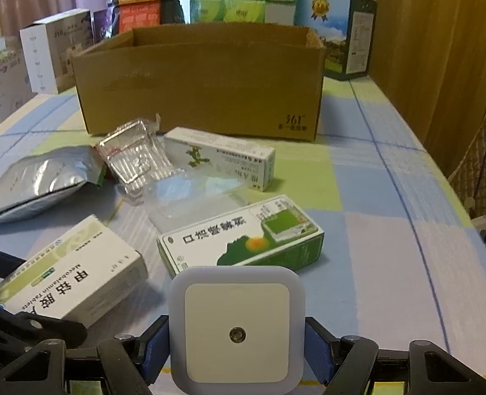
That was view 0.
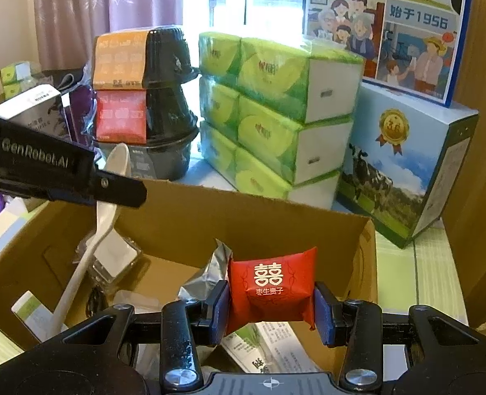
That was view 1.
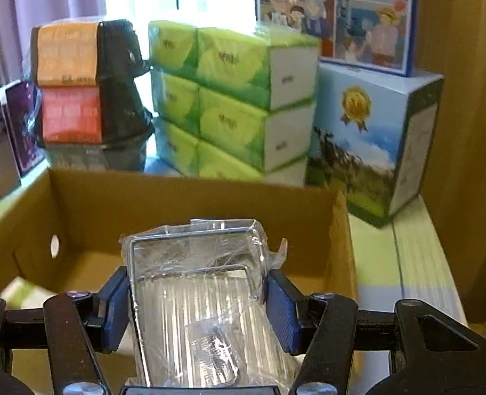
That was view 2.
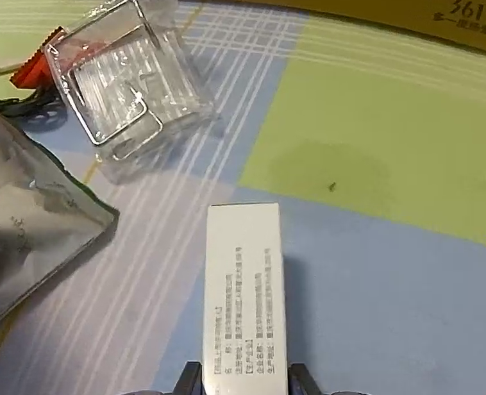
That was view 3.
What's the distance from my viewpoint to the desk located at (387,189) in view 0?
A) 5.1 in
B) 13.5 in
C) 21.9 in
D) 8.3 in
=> B) 13.5 in
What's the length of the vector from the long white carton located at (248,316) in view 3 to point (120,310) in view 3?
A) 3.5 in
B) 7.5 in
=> A) 3.5 in
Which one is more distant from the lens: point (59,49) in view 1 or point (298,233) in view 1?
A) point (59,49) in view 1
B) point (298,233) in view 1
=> A) point (59,49) in view 1
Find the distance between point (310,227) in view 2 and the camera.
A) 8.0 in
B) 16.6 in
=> B) 16.6 in
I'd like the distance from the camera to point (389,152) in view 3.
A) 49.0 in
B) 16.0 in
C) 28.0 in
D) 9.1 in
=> D) 9.1 in
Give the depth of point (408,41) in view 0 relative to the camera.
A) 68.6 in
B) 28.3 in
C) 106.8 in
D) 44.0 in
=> B) 28.3 in
